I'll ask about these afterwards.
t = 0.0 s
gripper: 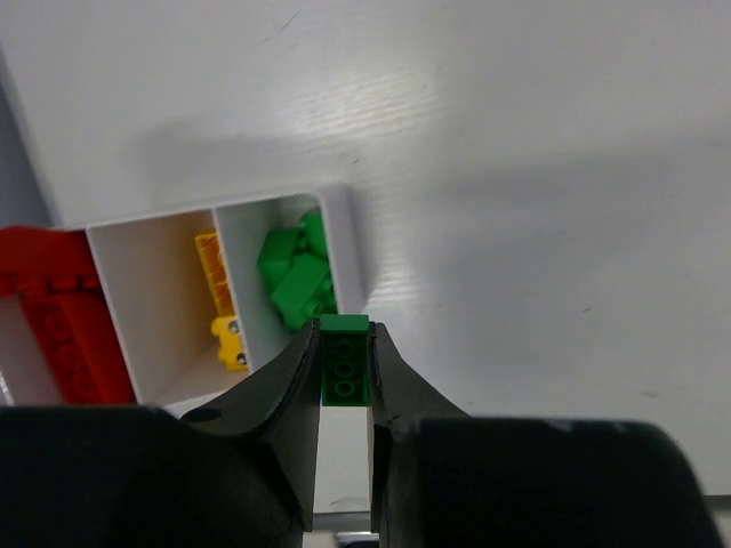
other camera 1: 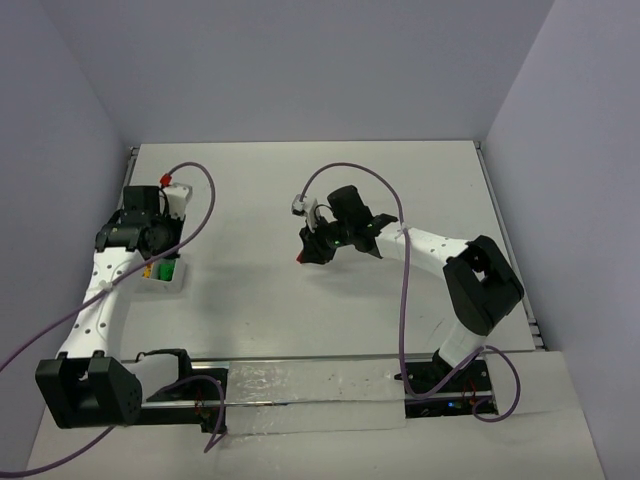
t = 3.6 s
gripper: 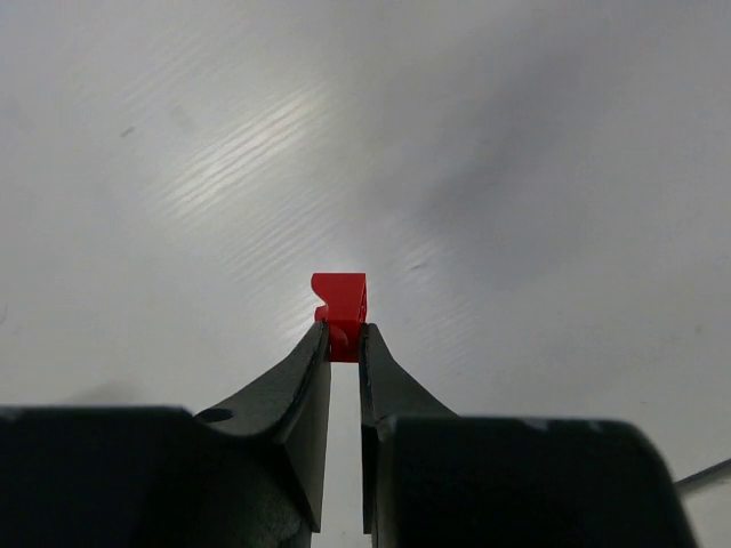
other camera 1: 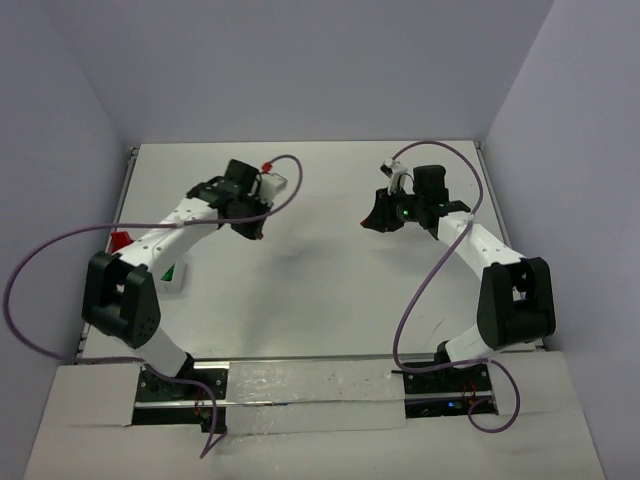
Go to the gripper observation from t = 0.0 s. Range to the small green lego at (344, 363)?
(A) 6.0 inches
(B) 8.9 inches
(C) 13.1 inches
A
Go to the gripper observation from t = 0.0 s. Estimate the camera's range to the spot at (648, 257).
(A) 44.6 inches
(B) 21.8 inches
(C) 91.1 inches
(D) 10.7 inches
D
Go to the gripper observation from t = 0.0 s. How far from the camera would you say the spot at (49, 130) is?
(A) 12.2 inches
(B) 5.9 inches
A
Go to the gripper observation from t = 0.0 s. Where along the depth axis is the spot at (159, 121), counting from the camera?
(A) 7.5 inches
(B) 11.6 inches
B
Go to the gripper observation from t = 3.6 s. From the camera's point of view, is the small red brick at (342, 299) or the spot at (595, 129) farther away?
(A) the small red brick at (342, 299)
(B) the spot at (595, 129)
B
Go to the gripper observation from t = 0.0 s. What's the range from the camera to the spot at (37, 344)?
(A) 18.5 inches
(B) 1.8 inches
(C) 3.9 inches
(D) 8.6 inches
D
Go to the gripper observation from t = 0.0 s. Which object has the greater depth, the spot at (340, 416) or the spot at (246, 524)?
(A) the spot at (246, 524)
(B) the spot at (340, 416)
B
